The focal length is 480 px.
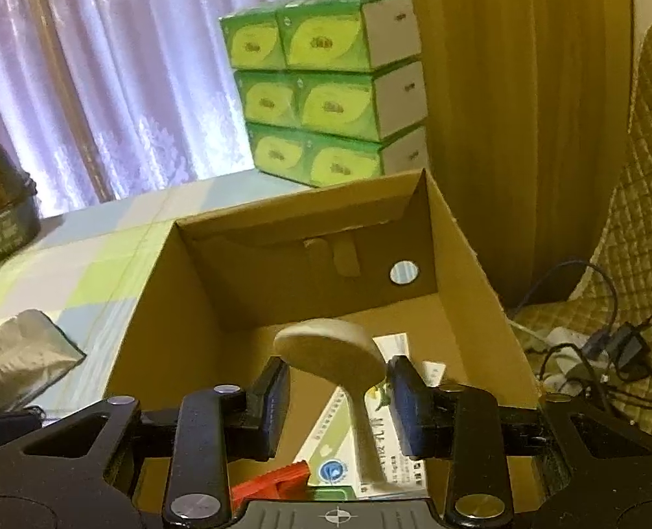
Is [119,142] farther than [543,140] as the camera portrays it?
Yes

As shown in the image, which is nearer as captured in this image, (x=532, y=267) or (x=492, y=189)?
(x=492, y=189)

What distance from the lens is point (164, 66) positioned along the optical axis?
145.2 cm

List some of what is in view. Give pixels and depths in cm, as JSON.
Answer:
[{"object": "pale spoon", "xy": [339, 353], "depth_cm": 13.5}, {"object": "cardboard box", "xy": [468, 256], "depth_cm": 27.9}, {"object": "table", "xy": [80, 282], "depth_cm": 59.1}]

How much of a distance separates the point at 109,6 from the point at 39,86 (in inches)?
14.07

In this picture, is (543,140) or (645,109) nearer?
(645,109)

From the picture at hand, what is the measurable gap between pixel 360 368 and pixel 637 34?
0.830 m

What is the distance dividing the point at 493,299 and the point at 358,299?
0.676 feet

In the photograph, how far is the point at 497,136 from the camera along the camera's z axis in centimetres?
74.9

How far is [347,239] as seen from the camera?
39.9 centimetres

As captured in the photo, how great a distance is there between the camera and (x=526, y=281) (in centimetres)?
93.5

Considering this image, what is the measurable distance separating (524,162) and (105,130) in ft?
4.405

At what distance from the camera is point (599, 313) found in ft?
2.503

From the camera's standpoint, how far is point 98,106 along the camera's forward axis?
4.764 feet

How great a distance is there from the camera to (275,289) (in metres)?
0.427

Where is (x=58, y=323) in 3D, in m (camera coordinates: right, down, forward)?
(-0.327, 0.074, 0.527)

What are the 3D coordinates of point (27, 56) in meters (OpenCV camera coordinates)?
(-0.996, -0.683, 1.285)

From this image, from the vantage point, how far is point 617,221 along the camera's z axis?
72.5 centimetres
